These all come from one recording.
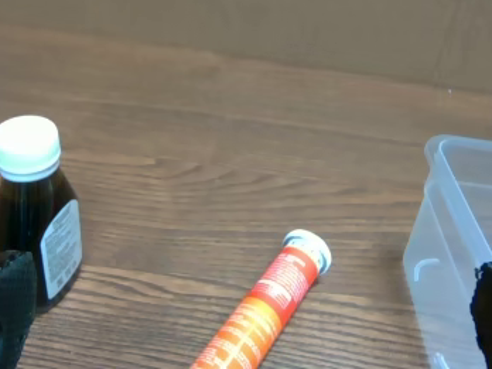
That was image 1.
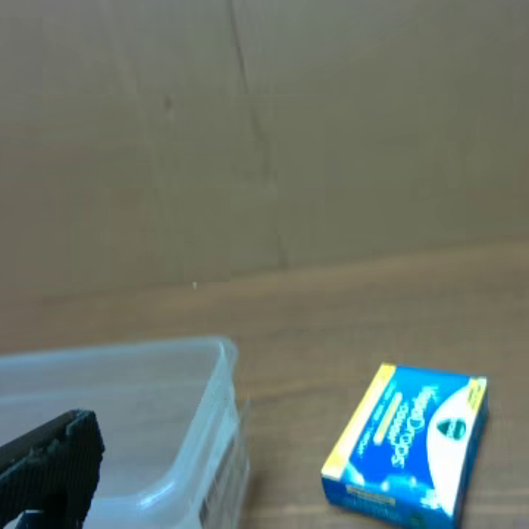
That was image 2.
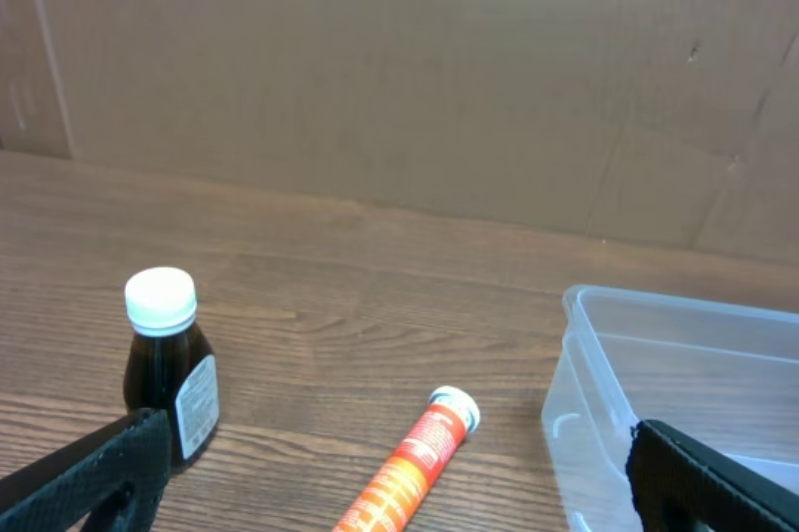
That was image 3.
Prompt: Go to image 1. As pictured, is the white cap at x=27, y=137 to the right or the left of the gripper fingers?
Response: left

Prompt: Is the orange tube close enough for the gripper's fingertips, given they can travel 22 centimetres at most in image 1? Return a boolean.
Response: true

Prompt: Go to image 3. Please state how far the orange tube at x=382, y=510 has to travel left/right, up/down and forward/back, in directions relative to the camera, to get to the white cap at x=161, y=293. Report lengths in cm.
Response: 9.9 centimetres left; 10.3 centimetres up; 1.1 centimetres back

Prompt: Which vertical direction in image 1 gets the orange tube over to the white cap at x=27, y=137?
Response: up

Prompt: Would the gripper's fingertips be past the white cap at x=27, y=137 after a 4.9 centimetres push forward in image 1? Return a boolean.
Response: false

